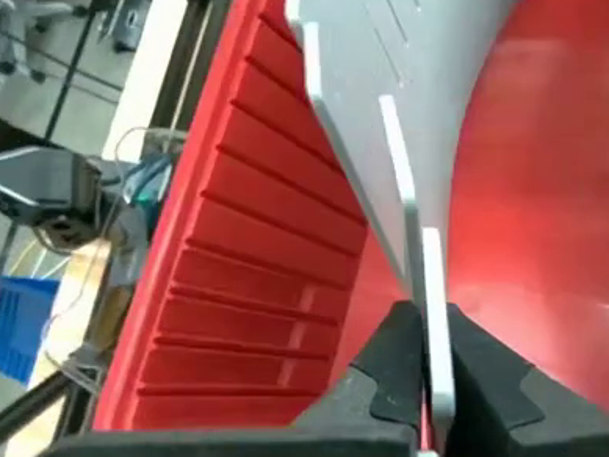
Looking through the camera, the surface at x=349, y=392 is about 7 centimetres away.
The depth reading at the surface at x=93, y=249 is 65 centimetres.
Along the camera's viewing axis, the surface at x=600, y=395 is 26 centimetres out.
